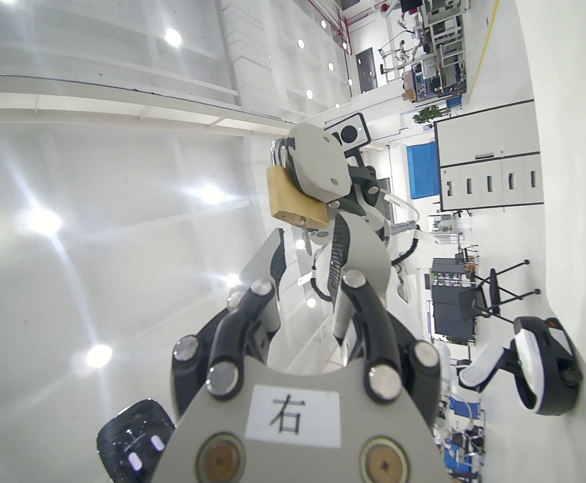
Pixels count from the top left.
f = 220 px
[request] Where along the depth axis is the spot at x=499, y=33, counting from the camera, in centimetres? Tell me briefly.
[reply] It's 222 centimetres away.
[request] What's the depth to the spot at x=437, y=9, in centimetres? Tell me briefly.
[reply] It's 338 centimetres away.
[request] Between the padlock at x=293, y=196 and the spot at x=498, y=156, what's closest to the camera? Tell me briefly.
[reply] The closer one is the padlock at x=293, y=196.
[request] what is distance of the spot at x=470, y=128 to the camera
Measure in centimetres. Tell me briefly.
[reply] 150 centimetres.
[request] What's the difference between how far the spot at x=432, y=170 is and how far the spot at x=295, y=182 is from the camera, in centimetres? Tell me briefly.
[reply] 169 centimetres.
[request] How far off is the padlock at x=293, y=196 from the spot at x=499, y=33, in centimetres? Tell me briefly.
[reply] 387 centimetres
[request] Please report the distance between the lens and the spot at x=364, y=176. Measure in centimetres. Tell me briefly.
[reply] It's roughly 17 centimetres from the lens.
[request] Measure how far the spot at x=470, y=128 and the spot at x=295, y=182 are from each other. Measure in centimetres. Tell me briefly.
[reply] 199 centimetres
